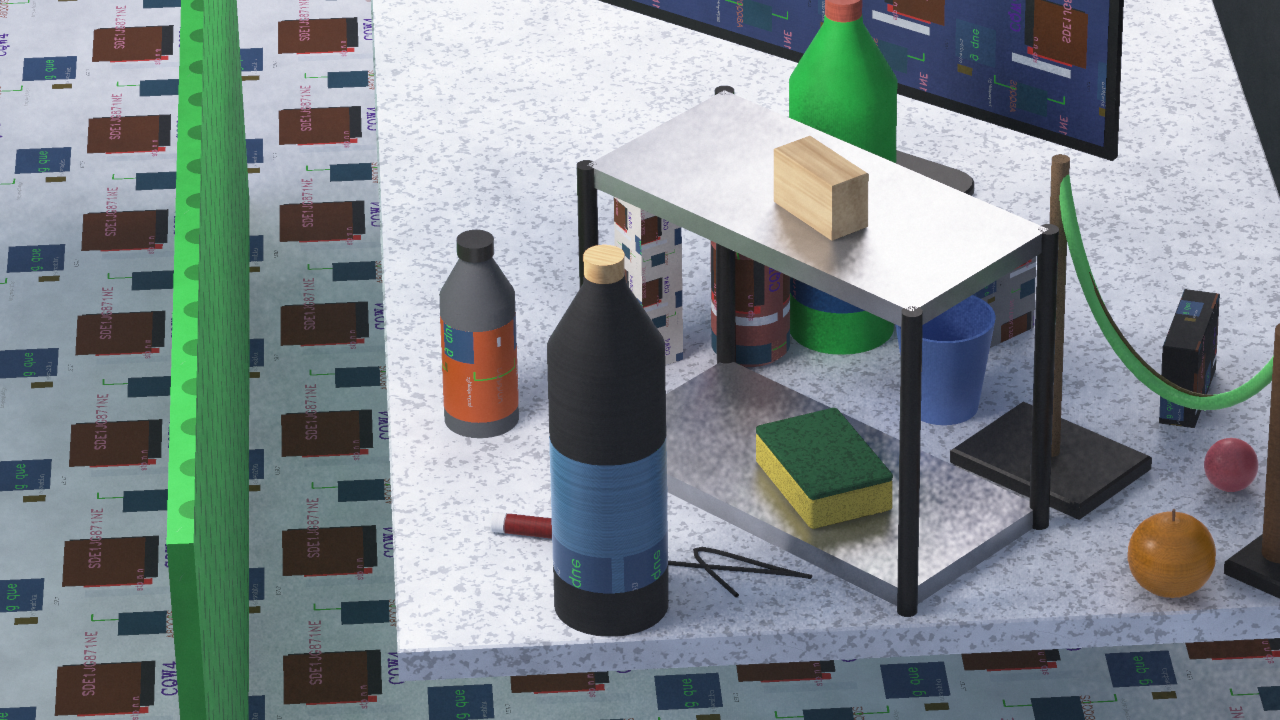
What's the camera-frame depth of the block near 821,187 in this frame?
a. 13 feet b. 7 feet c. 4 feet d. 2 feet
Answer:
a. 13 feet
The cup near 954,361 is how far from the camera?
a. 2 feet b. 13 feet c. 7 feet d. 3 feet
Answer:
b. 13 feet
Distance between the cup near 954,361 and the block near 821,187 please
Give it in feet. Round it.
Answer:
1 foot.
